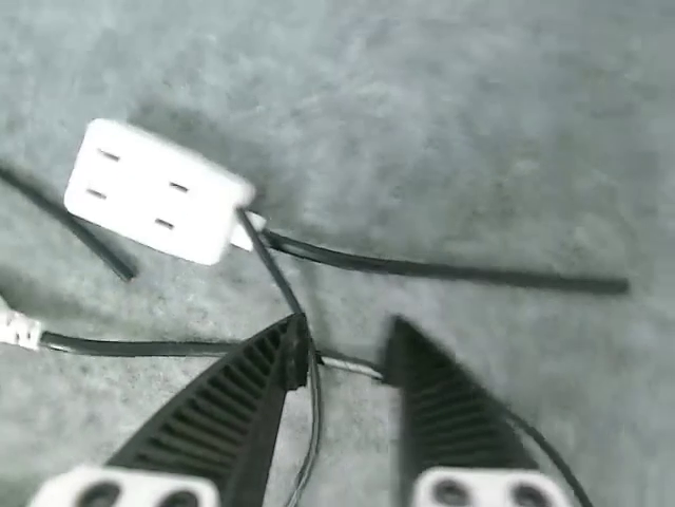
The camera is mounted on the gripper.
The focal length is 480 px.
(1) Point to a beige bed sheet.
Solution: Beige bed sheet not visible
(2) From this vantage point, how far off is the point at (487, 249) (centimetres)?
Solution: 17.4
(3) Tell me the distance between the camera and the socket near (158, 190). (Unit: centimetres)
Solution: 15.0
